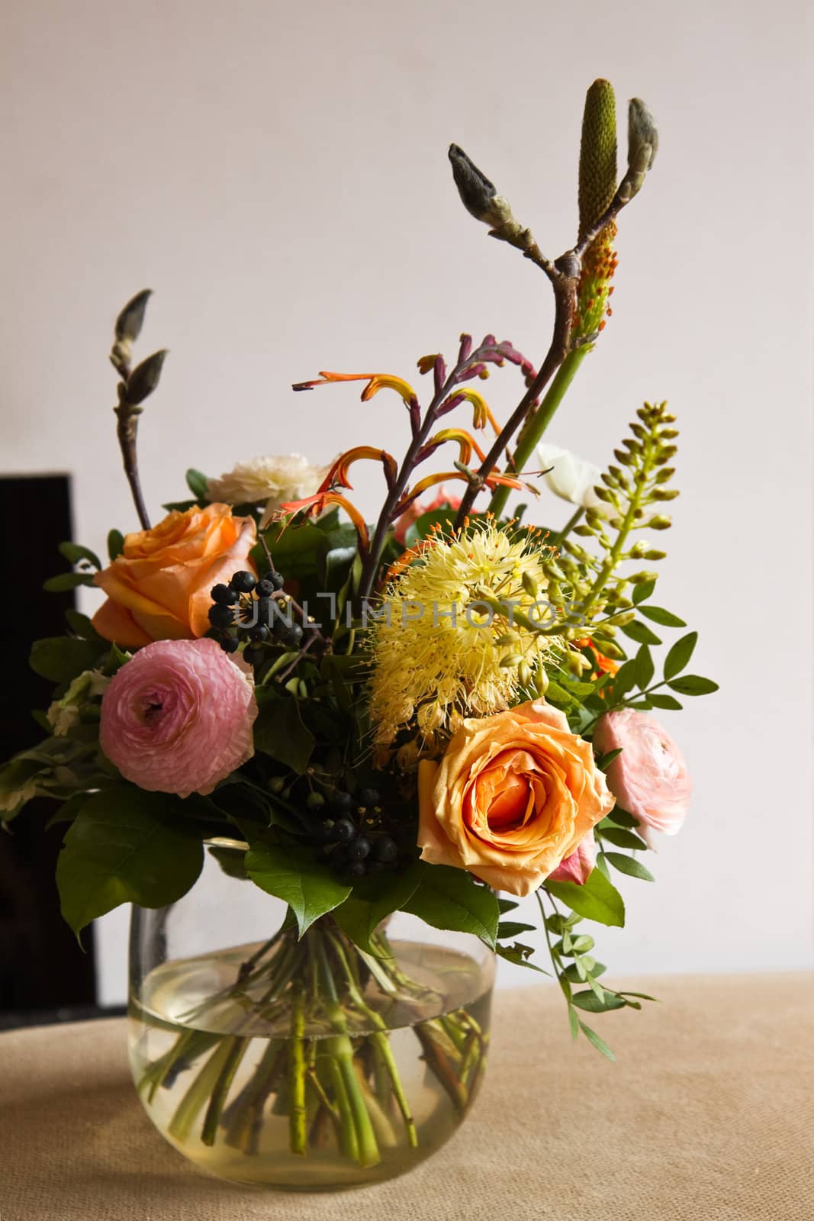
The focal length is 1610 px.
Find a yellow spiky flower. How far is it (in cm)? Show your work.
Location: (459, 630)
Edges: (386, 745), (522, 533)
Size in pixels = sqrt((522 - 386)^2 + (745 - 533)^2) = 252 px
True size: about 11.4 cm
Distance = focal length * true size / size in pixels = 1610 * 11.4 / 252 = 72.8 cm
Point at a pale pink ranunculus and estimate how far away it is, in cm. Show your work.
Location: (178, 717)
Edges: (121, 772), (233, 665)
Size in pixels = sqrt((233 - 121)^2 + (772 - 665)^2) = 155 px
True size: about 7.1 cm
Distance = focal length * true size / size in pixels = 1610 * 7.1 / 155 = 73.7 cm
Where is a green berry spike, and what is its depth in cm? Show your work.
Location: (597, 154)
Edges: (581, 238), (603, 81)
Size in pixels = sqrt((603 - 581)^2 + (238 - 81)^2) = 159 px
True size: about 6.9 cm
Distance = focal length * true size / size in pixels = 1610 * 6.9 / 159 = 69.9 cm
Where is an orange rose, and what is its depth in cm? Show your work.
Location: (509, 797)
Edges: (423, 858), (587, 742)
Size in pixels = sqrt((587 - 423)^2 + (858 - 742)^2) = 201 px
True size: about 9.0 cm
Distance = focal length * true size / size in pixels = 1610 * 9.0 / 201 = 72.1 cm
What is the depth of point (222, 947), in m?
0.845
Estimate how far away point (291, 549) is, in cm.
83.0
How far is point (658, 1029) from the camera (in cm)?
105.2
